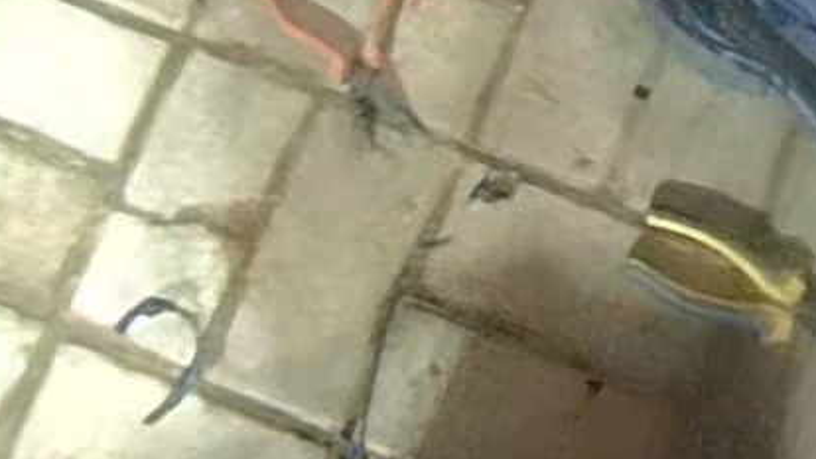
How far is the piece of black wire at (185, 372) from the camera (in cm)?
68.9
